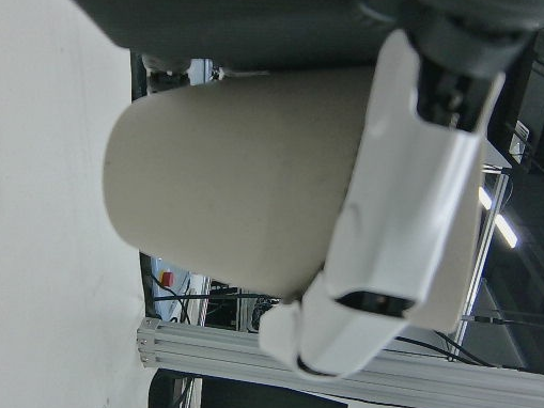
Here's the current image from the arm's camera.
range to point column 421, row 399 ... 638 millimetres.
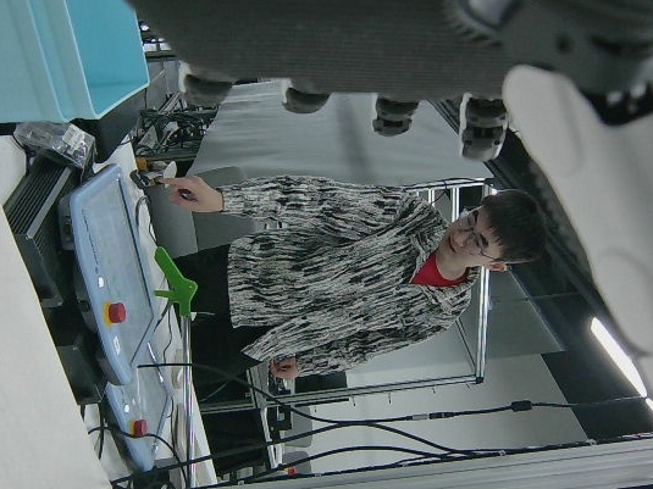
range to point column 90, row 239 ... 777 millimetres.
